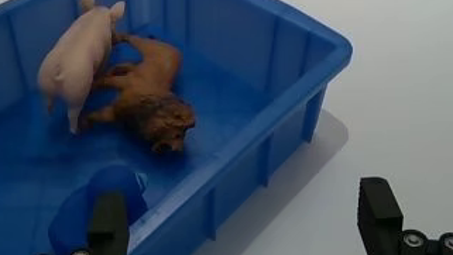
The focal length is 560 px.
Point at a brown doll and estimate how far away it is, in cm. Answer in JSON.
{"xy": [147, 95], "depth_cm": 34.2}
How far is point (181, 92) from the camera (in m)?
0.38
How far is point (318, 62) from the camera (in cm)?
34.0
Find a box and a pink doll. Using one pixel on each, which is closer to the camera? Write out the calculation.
Box: pixel (242, 11), depth ≈ 36.3 cm
Pink doll: pixel (78, 62), depth ≈ 31.5 cm
Comparison: 31.5 < 36.3
Closer: pink doll
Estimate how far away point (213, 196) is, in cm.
27.0
